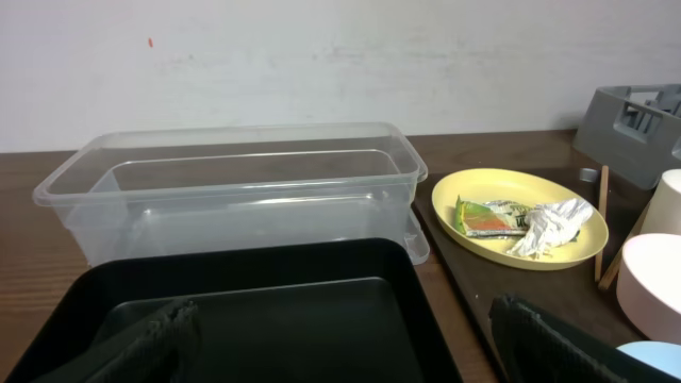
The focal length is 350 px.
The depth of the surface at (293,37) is 53.2 centimetres.
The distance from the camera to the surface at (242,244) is 31.2 centimetres.
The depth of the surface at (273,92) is 57.1 centimetres.
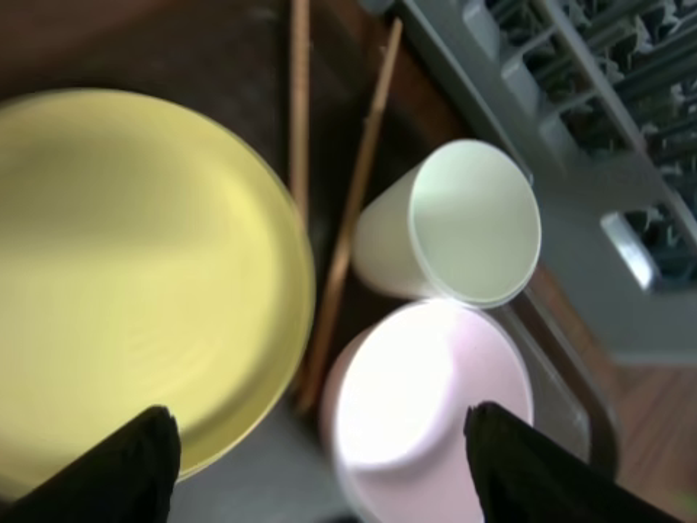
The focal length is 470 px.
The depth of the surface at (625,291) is 31.9 centimetres.
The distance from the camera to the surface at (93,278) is 22.3 centimetres.
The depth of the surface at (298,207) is 26.2 centimetres.
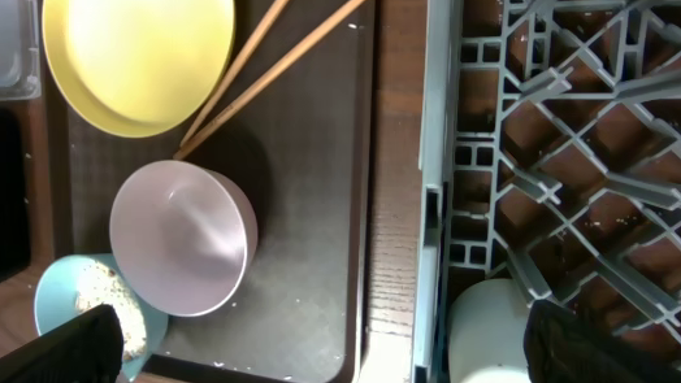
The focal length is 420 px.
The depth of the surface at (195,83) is 33.6 centimetres.
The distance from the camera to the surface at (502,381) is 20.8 centimetres.
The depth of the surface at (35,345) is 7.1 centimetres.
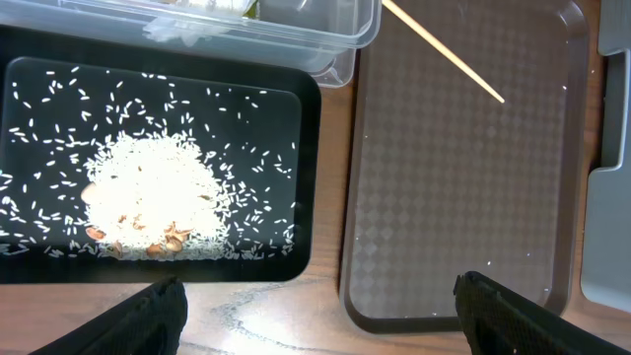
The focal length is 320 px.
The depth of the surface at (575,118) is 40.6 centimetres.
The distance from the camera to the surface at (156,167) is 28.8 centimetres.
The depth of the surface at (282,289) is 31.7 centimetres.
